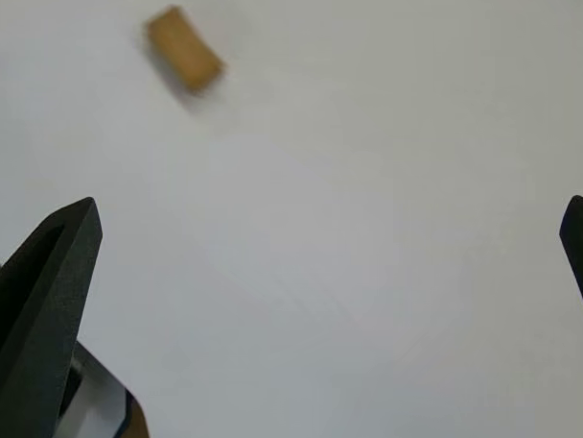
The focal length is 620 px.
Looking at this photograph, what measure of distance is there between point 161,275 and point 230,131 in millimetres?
138

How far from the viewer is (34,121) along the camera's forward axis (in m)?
0.511

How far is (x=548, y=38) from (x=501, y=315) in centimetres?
27.1

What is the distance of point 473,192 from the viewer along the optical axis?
575 mm

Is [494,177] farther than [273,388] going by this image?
Yes

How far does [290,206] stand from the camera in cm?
54.1

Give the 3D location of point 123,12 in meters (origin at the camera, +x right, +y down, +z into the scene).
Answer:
(-0.147, -0.179, 0.541)

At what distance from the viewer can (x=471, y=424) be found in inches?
21.31

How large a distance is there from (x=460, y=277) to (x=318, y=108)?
0.198 metres

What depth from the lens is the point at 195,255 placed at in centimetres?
51.8

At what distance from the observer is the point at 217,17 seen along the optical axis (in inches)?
21.86

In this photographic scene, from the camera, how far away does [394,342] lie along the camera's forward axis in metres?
0.540

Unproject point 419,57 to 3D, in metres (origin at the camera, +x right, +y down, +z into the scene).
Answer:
(0.118, -0.149, 0.585)

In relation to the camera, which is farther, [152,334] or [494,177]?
[494,177]

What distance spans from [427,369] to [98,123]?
0.354m

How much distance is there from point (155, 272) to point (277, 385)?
0.140 metres

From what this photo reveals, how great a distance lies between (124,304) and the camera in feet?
1.638

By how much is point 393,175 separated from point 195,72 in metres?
0.197

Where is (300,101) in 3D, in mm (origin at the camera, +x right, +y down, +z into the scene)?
(8, -104, 558)

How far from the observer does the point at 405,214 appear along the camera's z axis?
560mm

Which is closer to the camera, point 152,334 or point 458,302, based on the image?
point 152,334
